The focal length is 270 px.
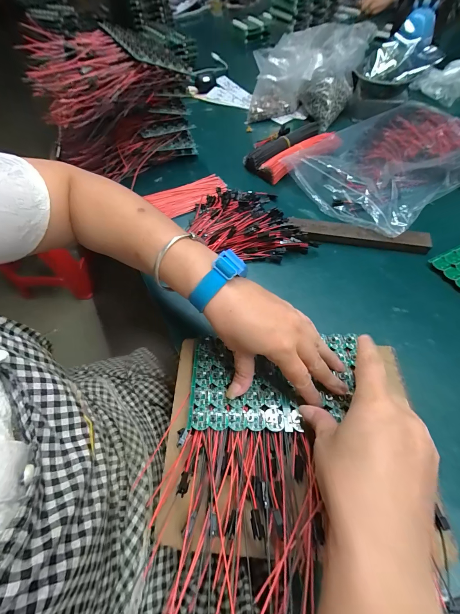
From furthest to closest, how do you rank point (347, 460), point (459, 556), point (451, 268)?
point (451, 268) → point (459, 556) → point (347, 460)

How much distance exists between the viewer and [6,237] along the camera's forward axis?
0.754ft

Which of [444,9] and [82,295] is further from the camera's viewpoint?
[82,295]

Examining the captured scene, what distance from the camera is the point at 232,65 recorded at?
36.37 inches

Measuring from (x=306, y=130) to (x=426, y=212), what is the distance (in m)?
0.291

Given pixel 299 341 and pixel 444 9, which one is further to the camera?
pixel 444 9

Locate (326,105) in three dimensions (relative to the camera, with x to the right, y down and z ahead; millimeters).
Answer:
(219, -460, 597)

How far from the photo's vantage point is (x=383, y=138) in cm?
52.8

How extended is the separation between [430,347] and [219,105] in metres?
0.776

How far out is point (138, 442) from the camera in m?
0.324

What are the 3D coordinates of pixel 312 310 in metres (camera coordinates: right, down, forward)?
(0.113, 0.004, 0.364)

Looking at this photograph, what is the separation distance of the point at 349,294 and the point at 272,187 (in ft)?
0.884

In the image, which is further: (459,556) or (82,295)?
(82,295)

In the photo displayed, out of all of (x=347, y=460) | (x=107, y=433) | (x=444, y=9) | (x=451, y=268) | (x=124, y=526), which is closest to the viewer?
(x=347, y=460)

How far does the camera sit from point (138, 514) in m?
0.289

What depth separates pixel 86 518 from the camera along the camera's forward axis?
198 millimetres

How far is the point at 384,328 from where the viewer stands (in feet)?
1.116

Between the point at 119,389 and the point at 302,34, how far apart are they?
3.551 feet

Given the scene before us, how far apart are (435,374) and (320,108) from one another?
2.029 feet

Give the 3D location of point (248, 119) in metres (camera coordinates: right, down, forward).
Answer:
(0.046, -0.459, 0.640)

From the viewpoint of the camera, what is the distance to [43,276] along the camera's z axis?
1.162 meters

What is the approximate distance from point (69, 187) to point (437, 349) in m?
0.459

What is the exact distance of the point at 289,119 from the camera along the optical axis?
654 mm
